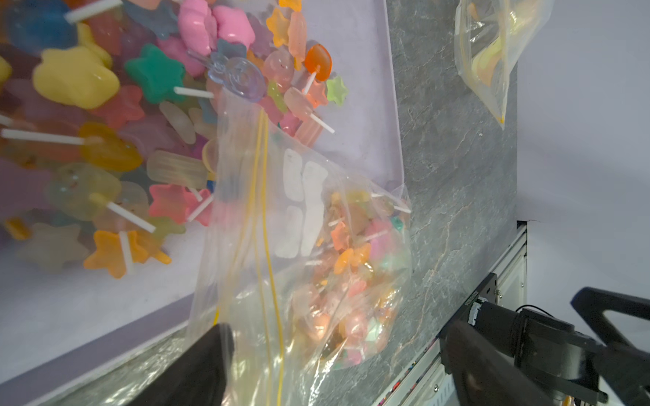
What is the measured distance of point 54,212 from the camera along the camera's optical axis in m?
0.109

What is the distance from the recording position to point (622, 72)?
1.254 feet

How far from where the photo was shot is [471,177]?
365 mm

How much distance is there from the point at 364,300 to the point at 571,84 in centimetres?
53.8

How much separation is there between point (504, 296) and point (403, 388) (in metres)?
0.334

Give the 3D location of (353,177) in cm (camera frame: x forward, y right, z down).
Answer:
(21.1, 2.5, -2.0)

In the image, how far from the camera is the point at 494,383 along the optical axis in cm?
6.8

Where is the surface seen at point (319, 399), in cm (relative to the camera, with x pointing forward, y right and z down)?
(21.8, -0.4, 16.0)

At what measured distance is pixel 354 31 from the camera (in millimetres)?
202

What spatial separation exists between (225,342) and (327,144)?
0.143 m

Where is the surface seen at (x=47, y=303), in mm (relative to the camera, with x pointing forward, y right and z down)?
(115, -122, 42)

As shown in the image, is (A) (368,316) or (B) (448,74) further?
(B) (448,74)

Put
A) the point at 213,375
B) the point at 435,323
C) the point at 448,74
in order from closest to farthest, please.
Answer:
the point at 213,375
the point at 448,74
the point at 435,323

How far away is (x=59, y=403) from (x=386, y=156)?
0.828 ft

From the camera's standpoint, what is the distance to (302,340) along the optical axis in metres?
0.186

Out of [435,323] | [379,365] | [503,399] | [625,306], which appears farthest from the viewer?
[435,323]

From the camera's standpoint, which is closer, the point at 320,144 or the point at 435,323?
the point at 320,144

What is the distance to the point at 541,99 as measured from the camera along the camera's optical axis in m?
0.456

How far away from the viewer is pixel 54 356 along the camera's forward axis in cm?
11.8

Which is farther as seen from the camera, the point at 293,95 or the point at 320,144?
the point at 320,144

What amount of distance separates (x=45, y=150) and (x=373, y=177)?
202mm

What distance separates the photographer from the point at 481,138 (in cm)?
37.5

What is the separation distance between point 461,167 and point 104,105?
1.221 feet
